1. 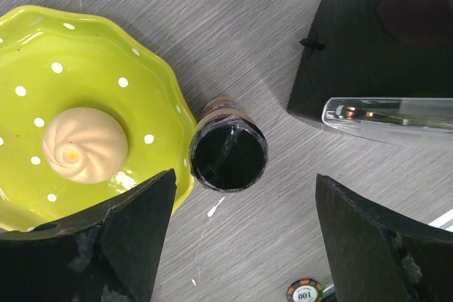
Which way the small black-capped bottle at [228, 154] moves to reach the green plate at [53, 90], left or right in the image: left.
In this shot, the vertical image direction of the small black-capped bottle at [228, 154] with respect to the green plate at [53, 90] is down.
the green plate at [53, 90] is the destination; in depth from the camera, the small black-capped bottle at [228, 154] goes farther
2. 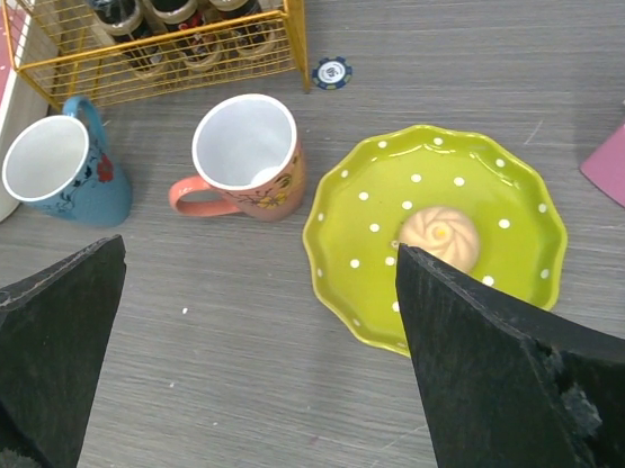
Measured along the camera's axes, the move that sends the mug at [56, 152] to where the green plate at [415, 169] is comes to 318 millimetres to the right, 16 millimetres down and 17 millimetres back.
